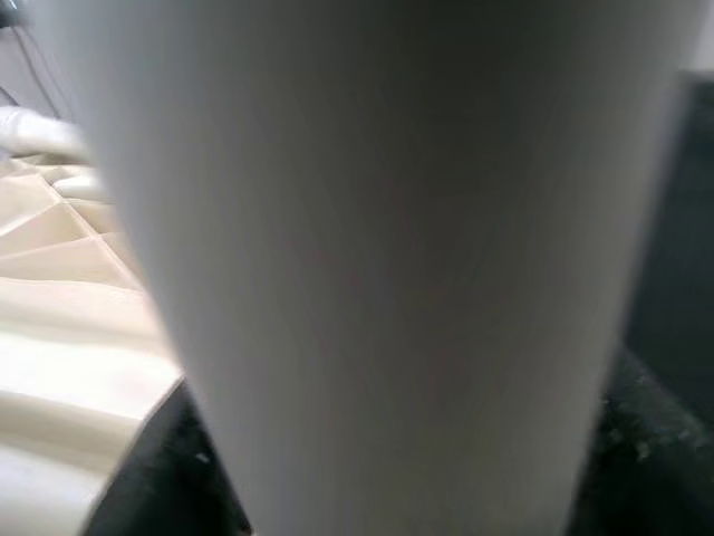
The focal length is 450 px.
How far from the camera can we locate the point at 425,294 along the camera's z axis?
48 mm

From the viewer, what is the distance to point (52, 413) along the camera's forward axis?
18.1 cm

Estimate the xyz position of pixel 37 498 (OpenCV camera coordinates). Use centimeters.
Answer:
(-10.8, 7.8, 15.1)

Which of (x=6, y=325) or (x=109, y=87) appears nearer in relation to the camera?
(x=109, y=87)

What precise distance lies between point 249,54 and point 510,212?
0.093 feet

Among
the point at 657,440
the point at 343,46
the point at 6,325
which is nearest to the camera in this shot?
the point at 343,46

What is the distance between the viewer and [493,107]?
0.040m

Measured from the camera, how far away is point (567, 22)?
0.038 meters

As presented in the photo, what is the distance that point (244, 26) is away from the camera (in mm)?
39

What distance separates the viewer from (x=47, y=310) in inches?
9.25

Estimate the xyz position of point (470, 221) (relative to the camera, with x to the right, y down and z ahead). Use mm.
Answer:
(11, -4, 45)

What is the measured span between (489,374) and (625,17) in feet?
0.124

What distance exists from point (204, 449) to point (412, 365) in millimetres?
35

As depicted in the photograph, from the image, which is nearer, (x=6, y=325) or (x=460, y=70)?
(x=460, y=70)

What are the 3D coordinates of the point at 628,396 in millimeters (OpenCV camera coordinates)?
(37, 18, 62)

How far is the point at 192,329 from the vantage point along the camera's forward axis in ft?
0.190

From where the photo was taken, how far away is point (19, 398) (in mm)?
188

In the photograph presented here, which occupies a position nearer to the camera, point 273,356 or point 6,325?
point 273,356

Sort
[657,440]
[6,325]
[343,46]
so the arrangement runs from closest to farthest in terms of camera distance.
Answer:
[343,46] < [657,440] < [6,325]

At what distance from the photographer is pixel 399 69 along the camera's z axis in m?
0.039

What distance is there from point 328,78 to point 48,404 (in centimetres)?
20.5
